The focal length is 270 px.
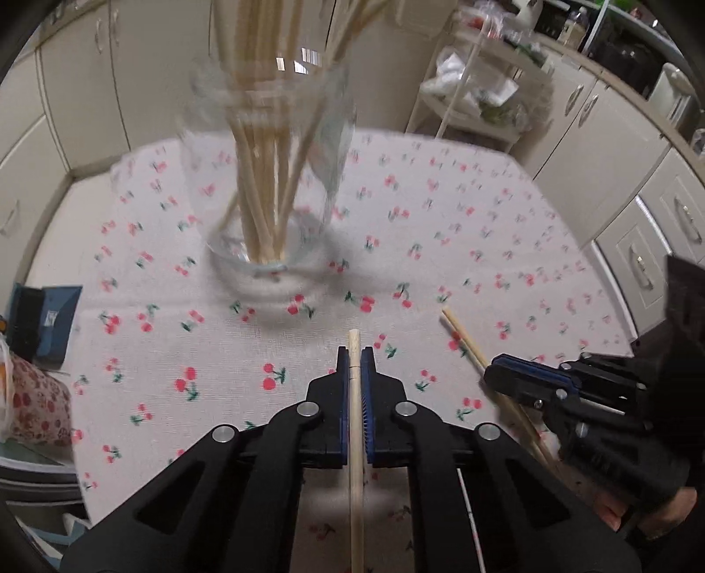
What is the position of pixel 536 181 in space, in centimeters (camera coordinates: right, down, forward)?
(70.1, -39.9, 79.2)

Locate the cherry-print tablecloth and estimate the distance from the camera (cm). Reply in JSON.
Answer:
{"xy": [441, 220], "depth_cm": 22.3}

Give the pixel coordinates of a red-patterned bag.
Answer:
(35, 405)

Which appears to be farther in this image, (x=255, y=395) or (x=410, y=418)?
(x=255, y=395)

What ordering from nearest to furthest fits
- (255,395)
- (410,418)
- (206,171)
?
(410,418), (206,171), (255,395)

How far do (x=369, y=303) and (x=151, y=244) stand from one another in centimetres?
15.7

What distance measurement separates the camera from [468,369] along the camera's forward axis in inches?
6.19

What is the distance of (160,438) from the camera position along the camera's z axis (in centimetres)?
9.8

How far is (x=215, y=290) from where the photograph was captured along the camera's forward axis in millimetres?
149

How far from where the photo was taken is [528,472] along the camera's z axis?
0.151ft

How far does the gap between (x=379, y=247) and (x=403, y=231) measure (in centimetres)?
2.9

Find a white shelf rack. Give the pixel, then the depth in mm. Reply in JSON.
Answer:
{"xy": [475, 88], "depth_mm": 573}

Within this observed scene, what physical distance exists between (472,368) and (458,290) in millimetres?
59

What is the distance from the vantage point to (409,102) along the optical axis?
80.3 centimetres

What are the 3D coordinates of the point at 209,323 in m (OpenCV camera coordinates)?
(-0.080, 0.021, 0.138)

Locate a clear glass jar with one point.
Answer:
(263, 184)

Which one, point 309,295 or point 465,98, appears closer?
point 309,295

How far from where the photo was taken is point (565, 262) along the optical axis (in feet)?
0.80

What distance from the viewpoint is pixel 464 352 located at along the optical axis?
0.16 m

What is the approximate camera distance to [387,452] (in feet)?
0.21

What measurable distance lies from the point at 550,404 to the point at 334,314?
13.6 centimetres

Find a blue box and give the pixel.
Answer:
(44, 321)
